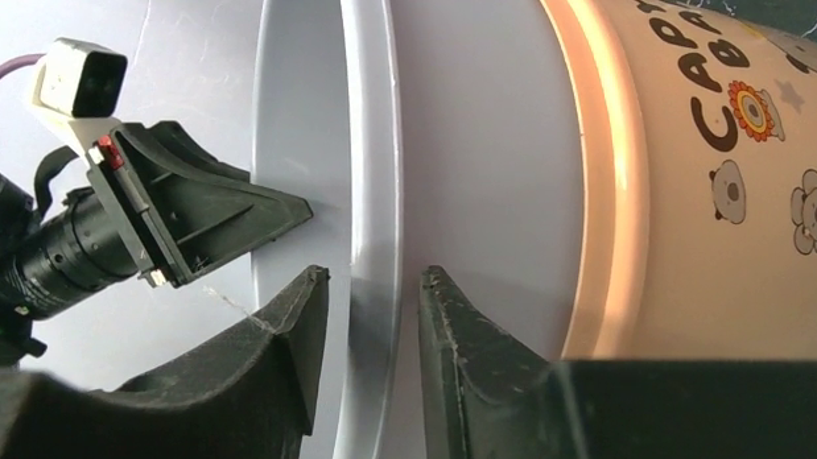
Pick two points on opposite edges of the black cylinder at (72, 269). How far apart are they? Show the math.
Actual size ≈ 5.1 cm
Edges: (44, 224), (88, 295)
Size in pixels = √((88 - 44)² + (295 - 224)²) = 84 px
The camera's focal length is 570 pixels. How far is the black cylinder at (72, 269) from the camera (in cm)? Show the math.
Depth = focal length × actual size / size in pixels = 570 × 5.1 / 84 = 34.6 cm
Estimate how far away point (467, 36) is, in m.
0.154
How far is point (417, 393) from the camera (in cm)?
15.3
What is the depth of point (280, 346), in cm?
9.2
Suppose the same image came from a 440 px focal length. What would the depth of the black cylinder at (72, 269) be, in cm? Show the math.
Depth = focal length × actual size / size in pixels = 440 × 5.1 / 84 = 26.7 cm
